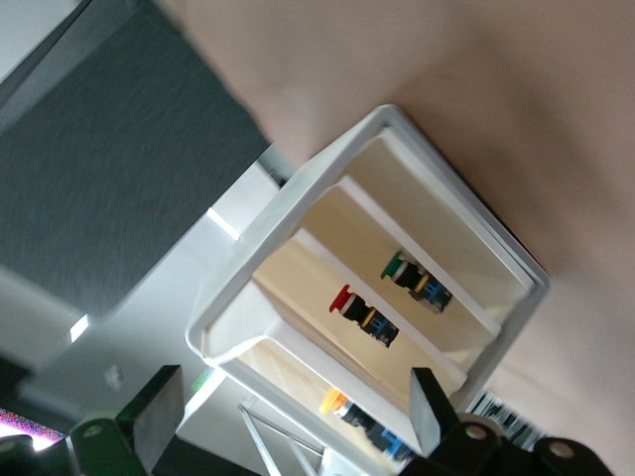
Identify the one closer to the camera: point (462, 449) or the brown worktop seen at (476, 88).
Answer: Point (462, 449) is nearer.
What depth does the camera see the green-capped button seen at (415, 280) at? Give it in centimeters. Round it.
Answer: I'd say 42 centimetres.
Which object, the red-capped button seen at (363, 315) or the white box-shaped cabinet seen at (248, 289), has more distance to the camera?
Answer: Looks like the red-capped button.
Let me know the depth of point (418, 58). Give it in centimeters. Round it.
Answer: Depth: 30 centimetres.
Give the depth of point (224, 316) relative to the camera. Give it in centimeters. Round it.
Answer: That's 34 centimetres.
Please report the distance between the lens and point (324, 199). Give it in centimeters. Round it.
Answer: Around 39 centimetres.
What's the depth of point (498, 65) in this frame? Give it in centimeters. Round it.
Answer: The camera is 26 centimetres from point (498, 65).
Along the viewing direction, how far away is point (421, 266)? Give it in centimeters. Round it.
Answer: That's 43 centimetres.
